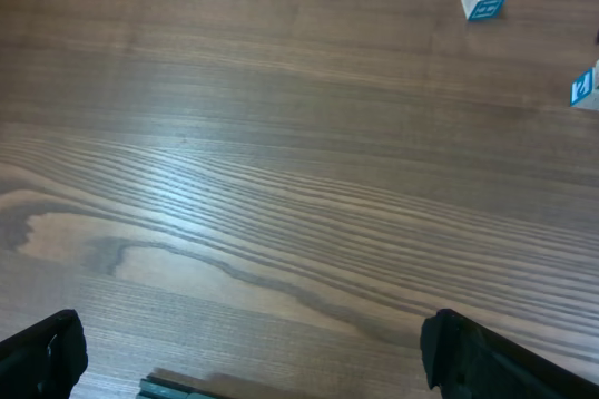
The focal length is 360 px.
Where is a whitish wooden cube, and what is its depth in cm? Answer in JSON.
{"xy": [588, 98], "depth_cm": 36.0}
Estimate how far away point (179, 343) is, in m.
0.366
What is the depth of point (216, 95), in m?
0.433
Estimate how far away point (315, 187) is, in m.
0.389
